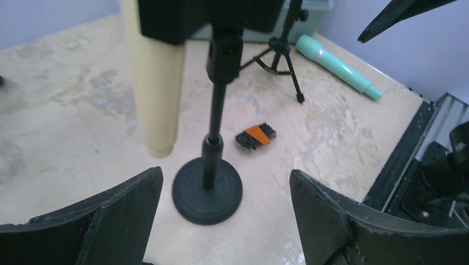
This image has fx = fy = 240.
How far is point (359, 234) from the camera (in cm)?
6.6
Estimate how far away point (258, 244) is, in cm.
34.5
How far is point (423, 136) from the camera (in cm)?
51.6
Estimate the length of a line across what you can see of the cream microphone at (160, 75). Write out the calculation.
Real size ≈ 3.0 cm
Endpoints: (132, 80), (182, 72)
Size in the image = √((182 - 132)² + (80 - 72)²) = 51 px
